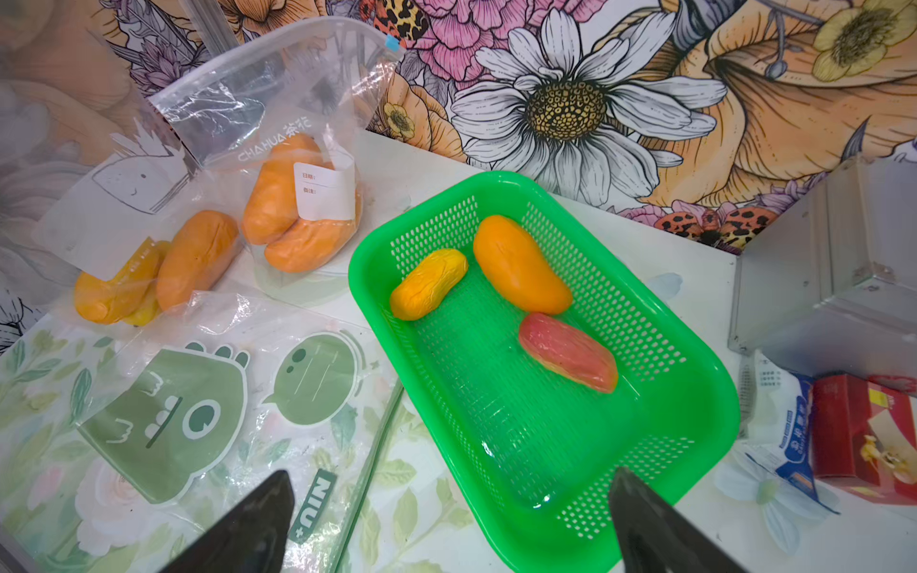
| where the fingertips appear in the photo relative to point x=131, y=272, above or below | below |
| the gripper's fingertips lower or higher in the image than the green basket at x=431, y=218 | lower |
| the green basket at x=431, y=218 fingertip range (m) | 0.350 |
